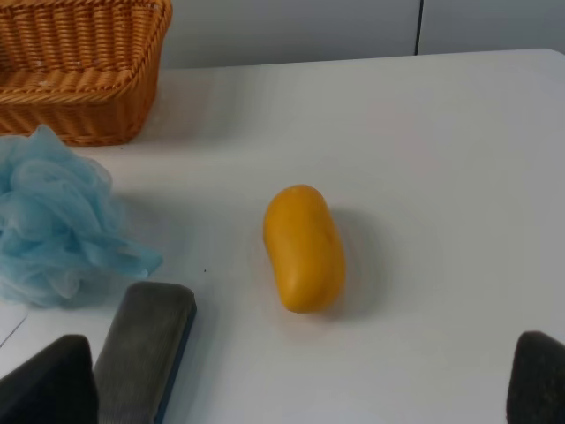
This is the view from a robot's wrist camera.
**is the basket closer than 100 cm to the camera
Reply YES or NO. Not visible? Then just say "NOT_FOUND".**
YES

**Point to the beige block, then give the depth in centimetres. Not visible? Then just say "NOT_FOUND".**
NOT_FOUND

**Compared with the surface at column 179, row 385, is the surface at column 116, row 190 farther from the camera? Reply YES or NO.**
YES

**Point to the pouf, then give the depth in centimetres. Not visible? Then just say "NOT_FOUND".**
column 53, row 222, 35.4 cm

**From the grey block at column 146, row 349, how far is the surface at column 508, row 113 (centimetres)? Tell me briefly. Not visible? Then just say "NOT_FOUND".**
41.2 cm

